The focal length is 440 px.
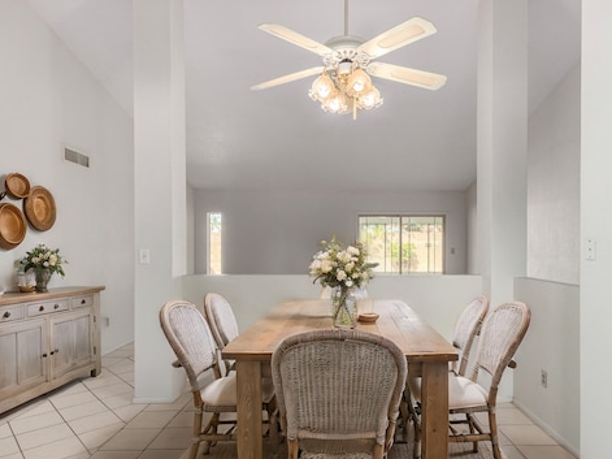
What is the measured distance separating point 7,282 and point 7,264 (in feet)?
0.50

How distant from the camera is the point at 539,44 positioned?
443cm

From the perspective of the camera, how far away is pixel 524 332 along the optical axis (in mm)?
1976

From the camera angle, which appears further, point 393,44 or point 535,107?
point 535,107

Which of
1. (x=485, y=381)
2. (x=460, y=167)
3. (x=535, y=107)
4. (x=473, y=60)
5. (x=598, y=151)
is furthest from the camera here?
(x=460, y=167)

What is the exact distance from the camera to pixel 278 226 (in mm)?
8661

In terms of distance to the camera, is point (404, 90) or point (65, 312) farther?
point (404, 90)

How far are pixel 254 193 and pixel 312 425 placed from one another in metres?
7.31

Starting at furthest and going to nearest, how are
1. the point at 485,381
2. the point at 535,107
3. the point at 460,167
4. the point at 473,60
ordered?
the point at 460,167 > the point at 535,107 > the point at 473,60 > the point at 485,381

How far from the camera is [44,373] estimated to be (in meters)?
3.69

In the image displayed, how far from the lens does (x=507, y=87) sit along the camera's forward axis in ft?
11.7

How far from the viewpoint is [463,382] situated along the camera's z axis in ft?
7.62

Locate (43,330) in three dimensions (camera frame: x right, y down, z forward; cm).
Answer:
(-207, 81, 369)

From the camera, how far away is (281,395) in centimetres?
164

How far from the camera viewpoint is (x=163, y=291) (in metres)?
3.69

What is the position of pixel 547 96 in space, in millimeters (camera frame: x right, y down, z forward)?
(3042, -1667, 5388)

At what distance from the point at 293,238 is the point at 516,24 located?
5740 mm

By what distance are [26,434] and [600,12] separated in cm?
409

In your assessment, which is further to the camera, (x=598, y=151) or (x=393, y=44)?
(x=393, y=44)

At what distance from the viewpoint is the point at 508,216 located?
3.49 m

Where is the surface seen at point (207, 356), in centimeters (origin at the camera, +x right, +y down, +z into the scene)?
(-53, 70, 245)

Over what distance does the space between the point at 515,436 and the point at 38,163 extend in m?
4.57

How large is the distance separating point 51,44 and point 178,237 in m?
2.31
